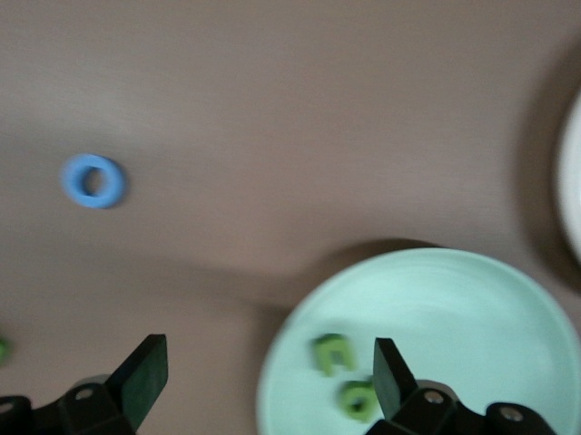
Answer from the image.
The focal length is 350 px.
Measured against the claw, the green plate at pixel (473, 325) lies right.
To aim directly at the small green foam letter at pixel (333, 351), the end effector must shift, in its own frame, down.
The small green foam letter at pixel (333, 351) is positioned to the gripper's right.
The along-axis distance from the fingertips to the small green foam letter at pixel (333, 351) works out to 5.1 centimetres.
